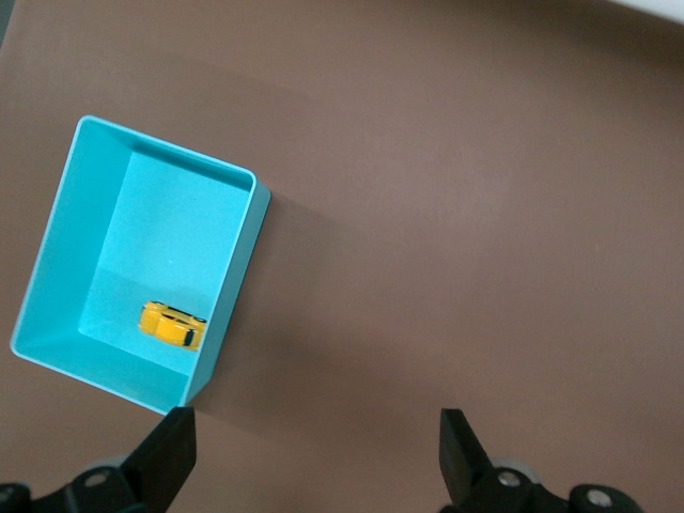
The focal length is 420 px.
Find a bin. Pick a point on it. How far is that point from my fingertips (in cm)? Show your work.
Where the fingertips would meet: pixel (319, 417), depth ≈ 16.4 cm
Bin: pixel (64, 257), depth ≈ 55.4 cm
Forward = object depth − fingertip depth = 55.4 − 16.4 = 39.0 cm
Right of the fingertips ≈ -36.8 cm
Down from the fingertips ≈ -6.8 cm
Distance = √(forward² + right² + down²) = √(39.0² + (-36.8)² + (-6.8)²) = 54.1 cm
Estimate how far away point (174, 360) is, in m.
0.614
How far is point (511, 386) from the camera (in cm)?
57.0
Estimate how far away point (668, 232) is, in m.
0.544
